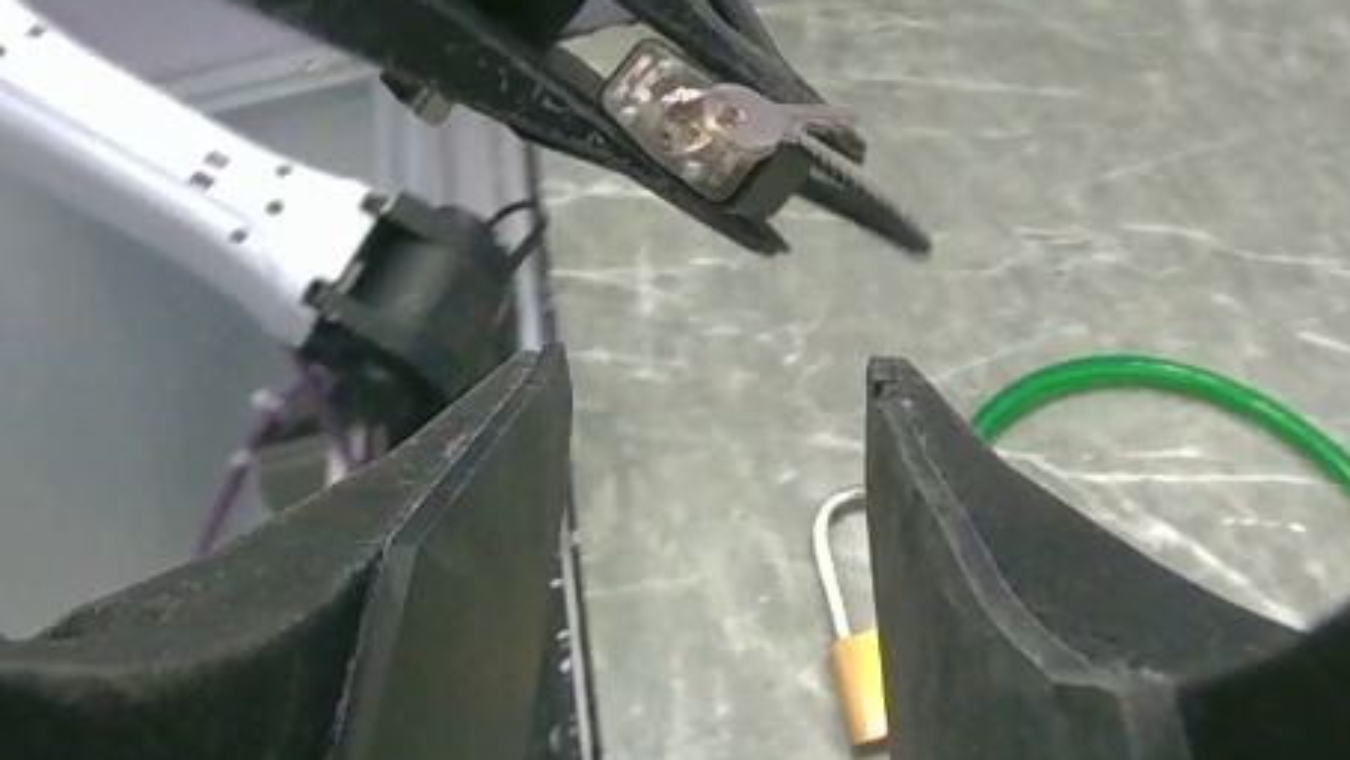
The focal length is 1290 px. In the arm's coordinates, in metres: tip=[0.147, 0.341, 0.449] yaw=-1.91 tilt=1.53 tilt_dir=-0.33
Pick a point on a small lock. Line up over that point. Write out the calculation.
Small lock: pixel (844, 660)
Where the gripper would land: below the image
Gap right in the image ~ -0.012 m
Gap up in the image ~ 0.110 m
Image right, in the arm's axes = (cos(yaw), sin(yaw)) = (cos(-1.91), sin(-1.91)) = (-0.333, -0.943)
Image up, in the arm's axes = (-sin(yaw), cos(yaw)) = (0.943, -0.333)
Move = gap right * image right + gap up * image up = -0.012 * (-0.333, -0.943) + 0.110 * (0.943, -0.333) = (0.108, -0.025) m
New position = tip + move = (0.147, 0.341) + (0.108, -0.025) = (0.255, 0.316) m
Distance to move = sqrt(0.108**2 + (-0.025)**2) = 0.111 m
Lined up already (within 0.02 m)? 0.111 >= 0.02, so no
